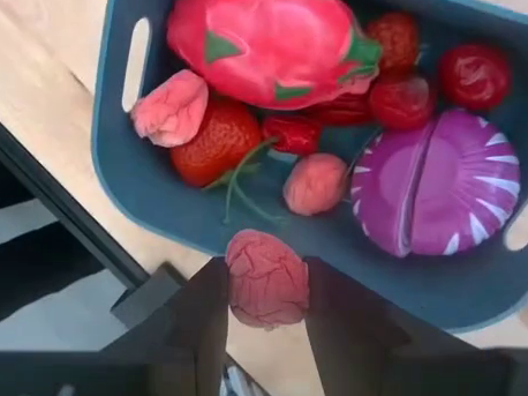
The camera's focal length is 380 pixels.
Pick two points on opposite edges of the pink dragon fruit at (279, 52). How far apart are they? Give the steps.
Real size: about 7.2 cm
Edge pixels: (174, 52), (379, 52)
Apparent size = 379 - 174 = 205 px
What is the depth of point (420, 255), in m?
0.150
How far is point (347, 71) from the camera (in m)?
0.125
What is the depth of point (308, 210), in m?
0.165
